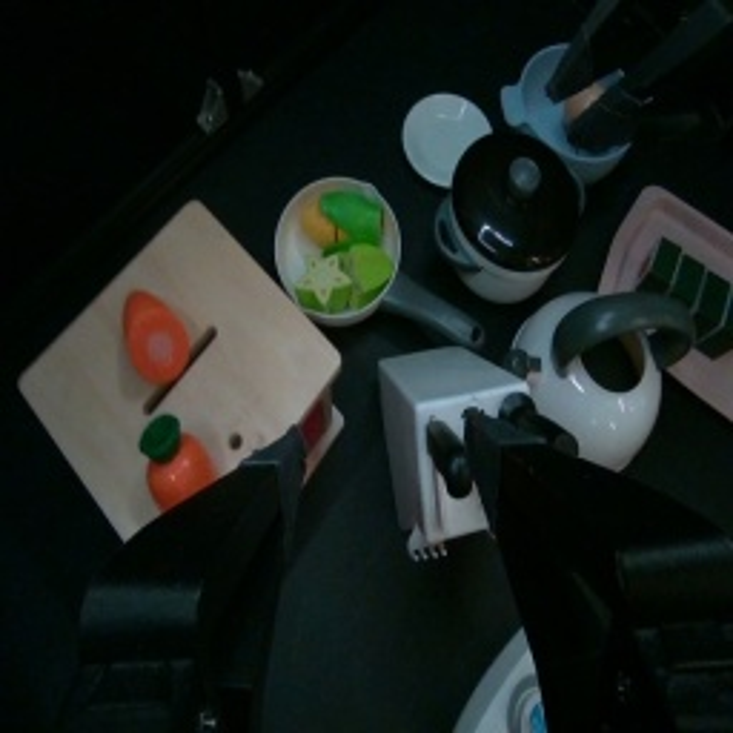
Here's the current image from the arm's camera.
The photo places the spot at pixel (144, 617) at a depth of 0.069 m.
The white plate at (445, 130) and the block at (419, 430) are 0.297 m apart.
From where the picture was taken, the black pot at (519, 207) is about 0.350 m away.
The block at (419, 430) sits 0.240 m from the camera.
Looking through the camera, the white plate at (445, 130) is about 0.449 m away.
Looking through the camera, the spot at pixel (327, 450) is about 0.360 m away.
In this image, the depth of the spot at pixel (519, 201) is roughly 0.349 m.
